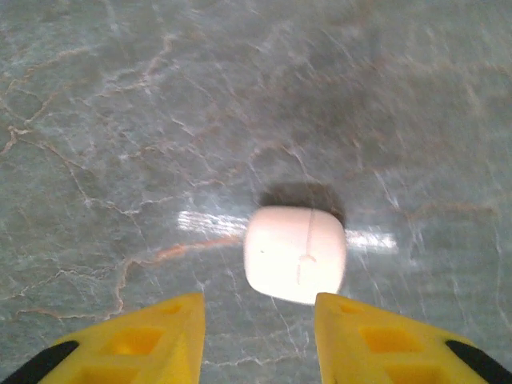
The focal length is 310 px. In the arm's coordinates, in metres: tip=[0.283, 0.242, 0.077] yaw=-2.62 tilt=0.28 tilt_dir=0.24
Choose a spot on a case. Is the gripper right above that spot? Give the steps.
Case: pixel (294, 254)
Where the gripper would land: (285, 240)
Error right in the image ~ 0.004 m
Error up in the image ~ -0.006 m
Image right, in the arm's axes = (cos(yaw), sin(yaw)) = (cos(-2.62), sin(-2.62)) = (-0.867, -0.498)
Image up, in the arm's axes = (-sin(yaw), cos(yaw)) = (0.498, -0.867)
Move = error right * image right + error up * image up = 0.004 * (-0.867, -0.498) + (-0.006) * (0.498, -0.867) = (-0.006, 0.003) m
New position = tip + move = (0.283, 0.242) + (-0.006, 0.003) = (0.277, 0.245) m
Length of the move = sqrt((-0.006)**2 + 0.003**2) = 0.007 m
Lined up (within 0.02 m)? 0.007 < 0.02, so yes
